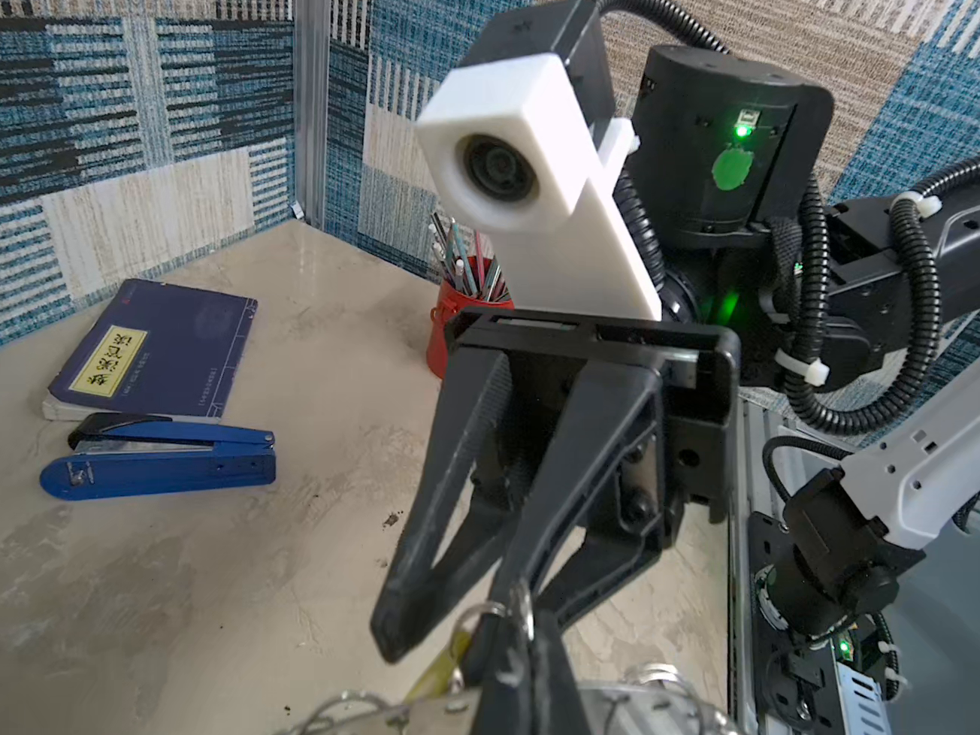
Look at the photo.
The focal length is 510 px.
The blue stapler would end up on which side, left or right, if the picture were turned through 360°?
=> left
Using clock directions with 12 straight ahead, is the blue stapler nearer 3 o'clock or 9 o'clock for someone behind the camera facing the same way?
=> 9 o'clock
